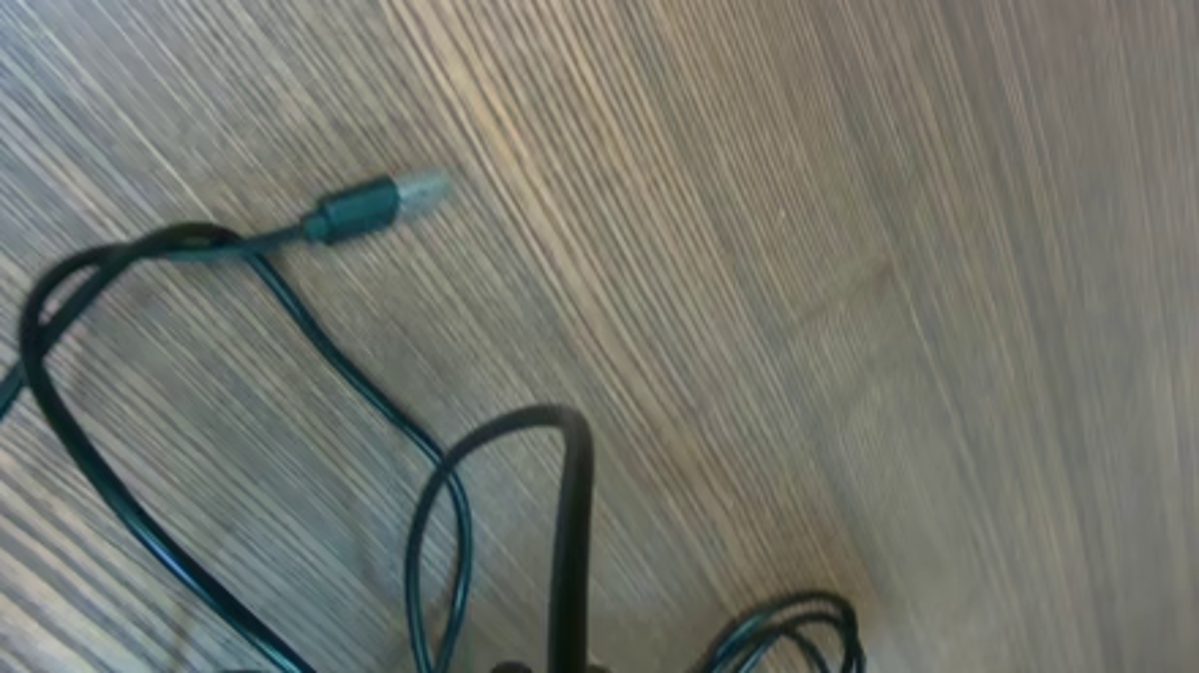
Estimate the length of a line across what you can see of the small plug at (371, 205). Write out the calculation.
Real size ≈ 3.6 cm
Edges: (302, 229), (447, 181)
Apparent size = √((447 − 302)² + (229 − 181)²) = 153 px
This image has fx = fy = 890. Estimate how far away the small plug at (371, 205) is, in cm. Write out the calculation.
Distance from the camera = focal length × real size / apparent size = 890 × 3.6 / 153 = 20.9 cm
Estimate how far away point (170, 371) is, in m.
0.194
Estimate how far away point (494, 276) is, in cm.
22.1
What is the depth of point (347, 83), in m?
0.191
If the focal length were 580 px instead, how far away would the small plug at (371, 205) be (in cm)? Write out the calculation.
Distance from the camera = focal length × real size / apparent size = 580 × 3.6 / 153 = 13.6 cm
